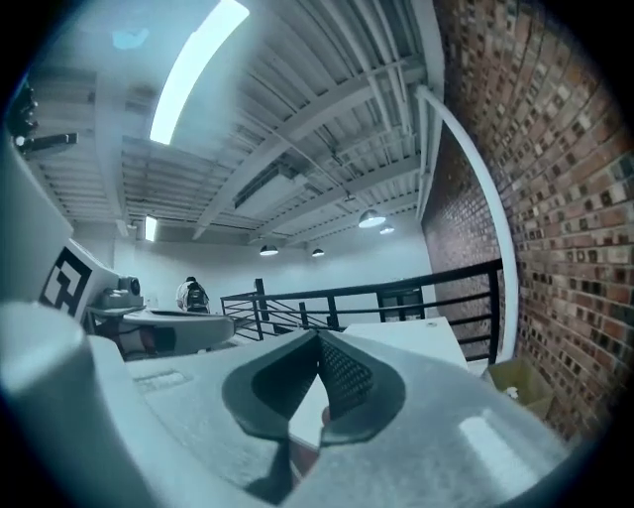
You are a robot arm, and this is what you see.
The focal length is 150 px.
[INFO] depth to the surface at column 412, row 224: 5.28 m.
[INFO] the surface at column 189, row 203 observed depth: 2.49 m.
[INFO] the surface at column 210, row 212 vs the surface at column 325, row 284 farther: The surface at column 325, row 284.
[INFO] the surface at column 397, row 149 distance to camera: 2.13 m.
[INFO] depth at the surface at column 430, row 282: 0.96 m.
[INFO] d(the surface at column 325, row 284, the surface at column 210, row 212): 5.66 m.
[INFO] depth to the surface at column 282, row 146: 1.51 m.
